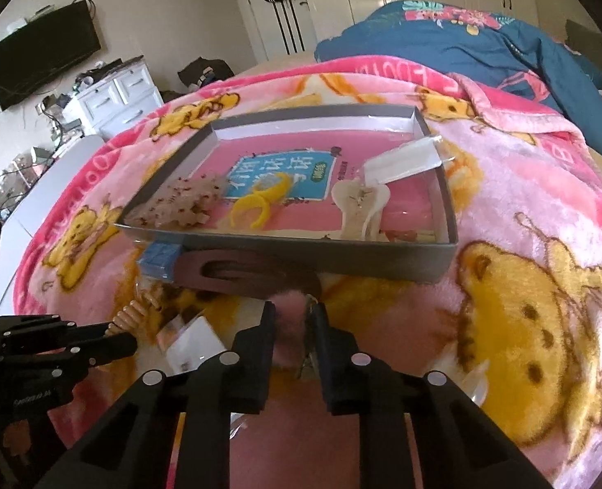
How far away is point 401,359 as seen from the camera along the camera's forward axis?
12.4cm

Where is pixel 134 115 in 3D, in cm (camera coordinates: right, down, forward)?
(-97.5, -76.9, 110.1)

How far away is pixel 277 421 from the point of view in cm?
11.0

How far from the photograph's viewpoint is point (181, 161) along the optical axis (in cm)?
30.3

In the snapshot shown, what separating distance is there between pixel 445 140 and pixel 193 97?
2.071ft

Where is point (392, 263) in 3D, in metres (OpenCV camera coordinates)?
(0.057, 0.012, 0.150)

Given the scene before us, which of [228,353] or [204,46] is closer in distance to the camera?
[228,353]

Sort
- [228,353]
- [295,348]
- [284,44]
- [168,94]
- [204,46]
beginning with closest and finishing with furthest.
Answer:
[228,353] → [295,348] → [168,94] → [204,46] → [284,44]

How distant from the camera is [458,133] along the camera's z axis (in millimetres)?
259

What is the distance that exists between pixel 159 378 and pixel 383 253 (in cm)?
12.9

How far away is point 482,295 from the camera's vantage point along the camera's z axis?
13.6 cm

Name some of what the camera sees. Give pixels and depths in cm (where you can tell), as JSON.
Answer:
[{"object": "blue quilt", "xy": [481, 40]}, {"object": "pink pompom ornament", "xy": [289, 327], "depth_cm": 11.3}, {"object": "grey tray", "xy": [337, 259], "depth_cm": 15.9}]

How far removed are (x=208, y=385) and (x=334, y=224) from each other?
0.16 meters

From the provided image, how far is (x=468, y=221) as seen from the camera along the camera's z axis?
176mm

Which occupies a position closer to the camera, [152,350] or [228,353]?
[228,353]

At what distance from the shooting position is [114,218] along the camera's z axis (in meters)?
0.30

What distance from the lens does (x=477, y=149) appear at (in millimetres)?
230

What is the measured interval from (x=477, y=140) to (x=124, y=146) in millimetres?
674
